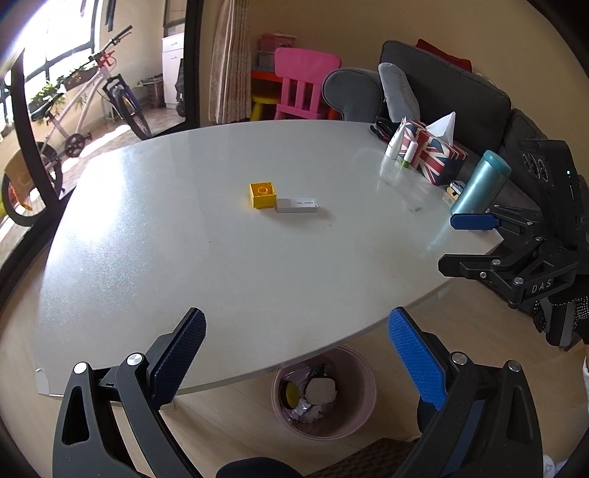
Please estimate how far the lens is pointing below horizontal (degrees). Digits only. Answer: 48
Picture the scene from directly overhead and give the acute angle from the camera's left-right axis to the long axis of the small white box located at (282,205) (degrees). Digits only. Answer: 6
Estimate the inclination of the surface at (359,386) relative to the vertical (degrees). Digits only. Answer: 4
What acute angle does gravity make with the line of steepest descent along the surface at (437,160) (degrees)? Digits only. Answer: 2
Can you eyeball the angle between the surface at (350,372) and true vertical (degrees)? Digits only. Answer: 2
